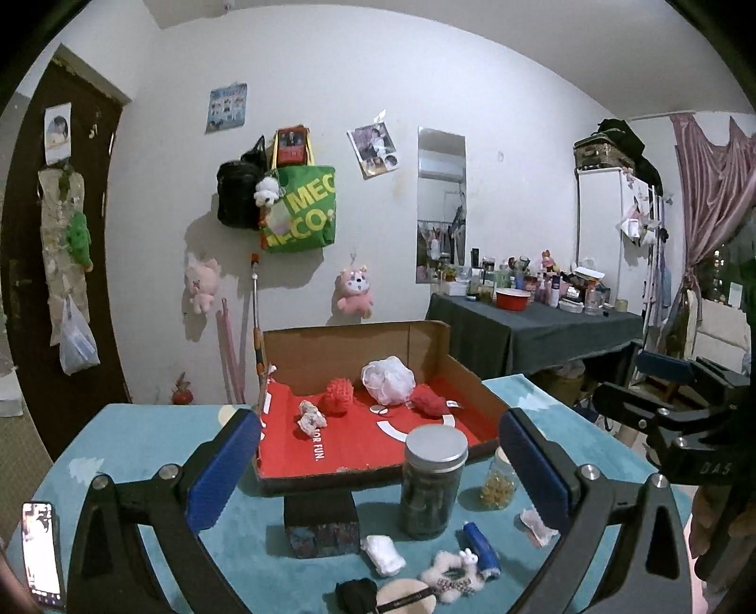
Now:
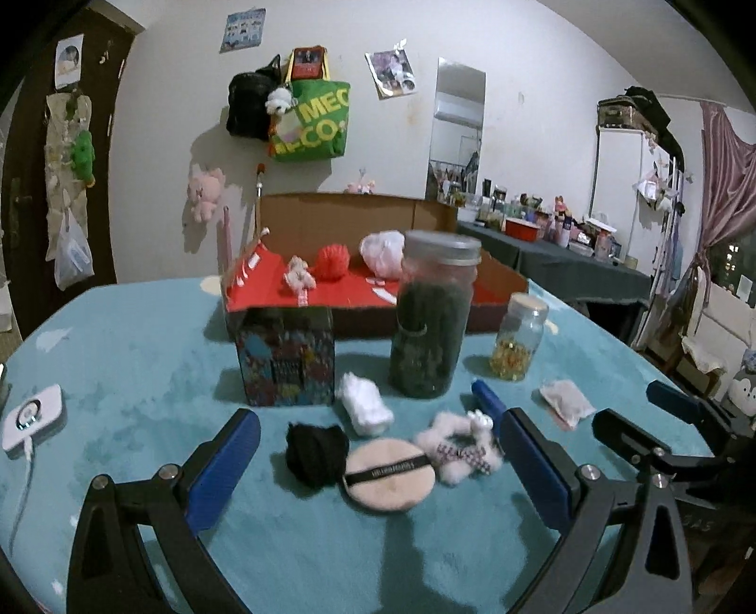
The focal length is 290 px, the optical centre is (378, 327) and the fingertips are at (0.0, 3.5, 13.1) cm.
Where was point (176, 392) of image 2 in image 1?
[232, 549]
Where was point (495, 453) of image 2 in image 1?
[478, 580]
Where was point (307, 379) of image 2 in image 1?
[340, 543]
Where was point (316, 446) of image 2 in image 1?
[358, 598]
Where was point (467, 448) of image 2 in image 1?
[458, 580]
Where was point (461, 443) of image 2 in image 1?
[454, 576]
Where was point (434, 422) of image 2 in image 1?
[435, 562]
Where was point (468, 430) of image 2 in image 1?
[459, 565]
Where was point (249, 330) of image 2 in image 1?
[296, 525]
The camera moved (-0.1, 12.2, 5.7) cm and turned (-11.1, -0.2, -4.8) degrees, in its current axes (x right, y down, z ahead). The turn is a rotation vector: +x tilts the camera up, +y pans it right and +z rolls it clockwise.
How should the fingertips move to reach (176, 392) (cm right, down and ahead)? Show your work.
Same point in image 1: (232, 549)
Lens distortion: too large to triangulate
Depth by eye ≈ 19.6 cm
Right of the camera ≈ -17.0 cm
Down from the camera ≈ 5.4 cm
From the fingertips = (right, down, depth) - fingertips = (-17.0, 5.4, 19.6) - (0.0, 3.5, 13.1) = (-17.0, 1.9, 6.5) cm
Would closing now pinch that exact spot? no
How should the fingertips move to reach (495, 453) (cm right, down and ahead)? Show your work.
Same point in image 1: (478, 580)
Lens distortion: too large to triangulate
Depth by eye ≈ 16.7 cm
Right of the camera ≈ 7.7 cm
Down from the camera ≈ 8.2 cm
From the fingertips = (right, down, depth) - fingertips = (7.7, 8.2, 16.7) - (0.0, 3.5, 13.1) = (7.7, 4.7, 3.6) cm
Would closing now pinch that exact spot? no
